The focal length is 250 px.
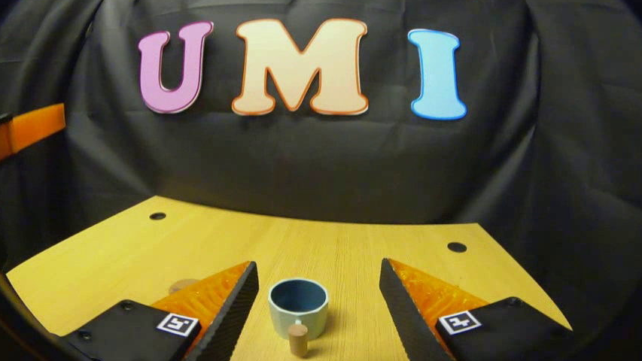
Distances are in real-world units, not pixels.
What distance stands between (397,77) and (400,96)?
2.34 inches

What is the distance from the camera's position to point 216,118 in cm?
62.2

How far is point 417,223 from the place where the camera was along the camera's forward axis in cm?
72.9

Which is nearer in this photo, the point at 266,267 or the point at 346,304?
the point at 346,304

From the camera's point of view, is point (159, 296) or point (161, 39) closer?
point (159, 296)

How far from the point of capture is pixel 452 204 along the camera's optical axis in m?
0.695

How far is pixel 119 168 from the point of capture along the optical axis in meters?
0.606

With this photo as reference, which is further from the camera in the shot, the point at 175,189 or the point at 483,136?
the point at 175,189

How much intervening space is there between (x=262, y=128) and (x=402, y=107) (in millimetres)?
386

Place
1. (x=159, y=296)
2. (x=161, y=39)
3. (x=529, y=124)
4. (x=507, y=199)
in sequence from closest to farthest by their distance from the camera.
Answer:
(x=159, y=296), (x=161, y=39), (x=529, y=124), (x=507, y=199)

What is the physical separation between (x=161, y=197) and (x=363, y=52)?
0.872 metres

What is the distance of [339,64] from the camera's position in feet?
1.841

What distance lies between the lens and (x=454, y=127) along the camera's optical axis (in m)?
0.603

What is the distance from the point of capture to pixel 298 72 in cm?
57.2

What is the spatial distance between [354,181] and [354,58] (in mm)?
386

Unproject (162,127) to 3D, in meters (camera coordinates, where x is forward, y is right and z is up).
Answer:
(0.599, -0.480, 0.168)

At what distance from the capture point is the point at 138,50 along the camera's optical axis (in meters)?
0.480

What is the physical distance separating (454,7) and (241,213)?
1.023 m

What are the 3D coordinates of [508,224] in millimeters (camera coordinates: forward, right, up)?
(663, 664, -199)

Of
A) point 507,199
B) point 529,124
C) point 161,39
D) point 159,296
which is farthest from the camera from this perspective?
point 507,199

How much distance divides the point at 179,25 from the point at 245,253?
755 millimetres

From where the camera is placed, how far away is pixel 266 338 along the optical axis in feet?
0.958

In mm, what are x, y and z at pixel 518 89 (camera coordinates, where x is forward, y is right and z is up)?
(541, 650, 315)
